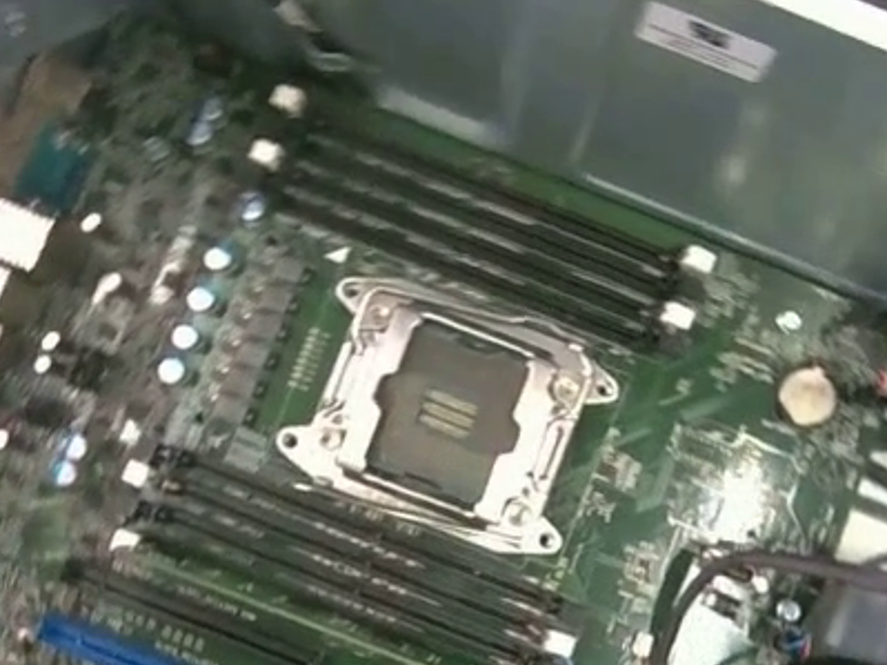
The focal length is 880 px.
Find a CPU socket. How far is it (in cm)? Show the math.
Pixel: (456, 399)
Endpoints: (334, 367), (563, 454)
Apparent size = sqrt((563 - 334)**2 + (454 - 367)**2) = 245 px
Physical size ~ 8.3 cm
Depth = focal length * physical size / apparent size = 880 * 8.3 / 245 = 29.8 cm
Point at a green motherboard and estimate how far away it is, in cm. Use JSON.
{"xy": [190, 659], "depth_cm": 29.7}
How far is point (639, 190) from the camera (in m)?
0.296
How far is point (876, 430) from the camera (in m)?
0.307
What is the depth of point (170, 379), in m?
0.293
